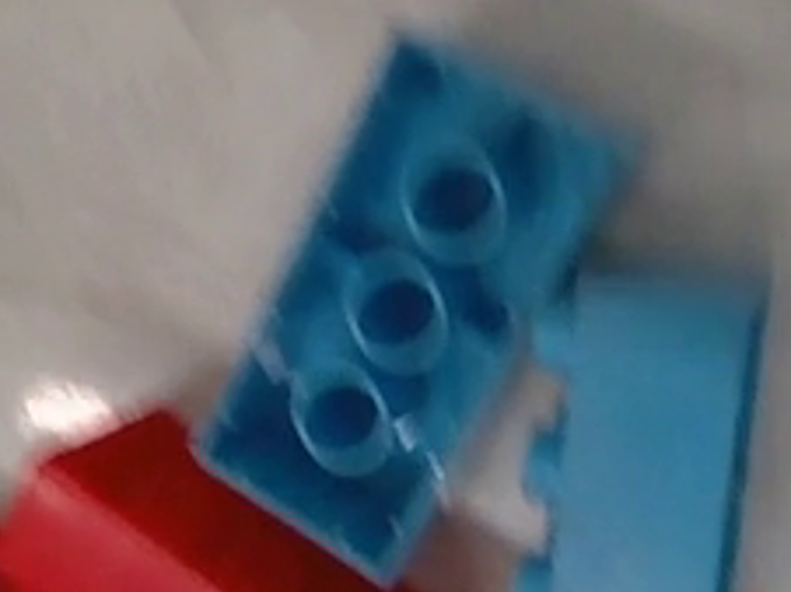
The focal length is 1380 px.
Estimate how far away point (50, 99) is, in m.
0.211
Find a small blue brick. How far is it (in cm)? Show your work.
Location: (460, 201)
Endpoints: (300, 527), (522, 86)
Span in pixels = √((522 − 300)² + (527 − 86)²) = 494 px
Physical span ≈ 6.3 cm
Distance = focal length × physical span ÷ span in pixels = 1380 × 6.3 ÷ 494 = 17.6 cm
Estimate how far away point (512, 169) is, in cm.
16.6
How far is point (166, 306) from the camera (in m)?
0.209
